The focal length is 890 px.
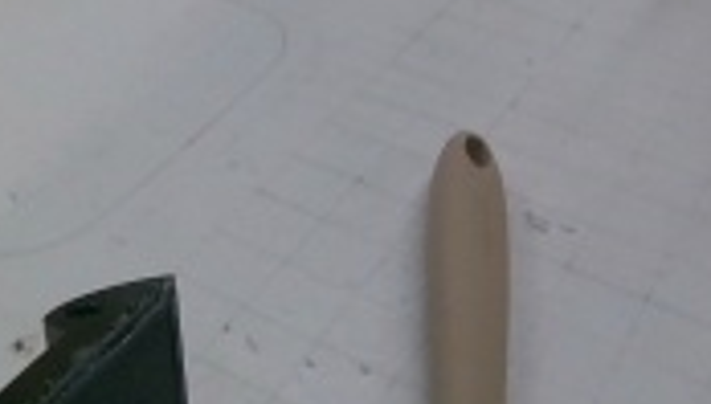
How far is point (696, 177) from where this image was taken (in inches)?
10.94

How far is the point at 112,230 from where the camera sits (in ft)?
0.87

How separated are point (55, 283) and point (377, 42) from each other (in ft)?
0.49

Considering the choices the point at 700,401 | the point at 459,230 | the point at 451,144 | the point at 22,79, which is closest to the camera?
the point at 700,401

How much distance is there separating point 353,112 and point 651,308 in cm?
12.1

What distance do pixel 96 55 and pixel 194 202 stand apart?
88 millimetres

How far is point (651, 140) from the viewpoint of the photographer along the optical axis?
29.2 cm

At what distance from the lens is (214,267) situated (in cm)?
25.4

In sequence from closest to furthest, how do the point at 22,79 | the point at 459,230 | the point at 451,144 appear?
1. the point at 459,230
2. the point at 451,144
3. the point at 22,79

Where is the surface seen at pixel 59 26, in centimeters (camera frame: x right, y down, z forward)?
(-10.7, -6.3, 34.5)

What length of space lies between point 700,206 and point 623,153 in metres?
0.03

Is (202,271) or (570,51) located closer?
(202,271)

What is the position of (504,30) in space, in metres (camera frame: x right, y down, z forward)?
(0.058, -0.065, 0.341)

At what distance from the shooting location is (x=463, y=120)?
0.989 feet

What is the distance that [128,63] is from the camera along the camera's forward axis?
327 mm

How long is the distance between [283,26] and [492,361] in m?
0.17

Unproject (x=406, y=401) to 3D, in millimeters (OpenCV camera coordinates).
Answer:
(13, 50, 219)

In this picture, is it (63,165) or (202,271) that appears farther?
(63,165)

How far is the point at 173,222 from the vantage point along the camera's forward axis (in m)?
0.27

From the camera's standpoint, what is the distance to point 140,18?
0.35 metres

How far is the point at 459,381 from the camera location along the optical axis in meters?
0.21

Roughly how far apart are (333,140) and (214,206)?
4.6cm

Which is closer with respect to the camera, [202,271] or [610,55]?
[202,271]
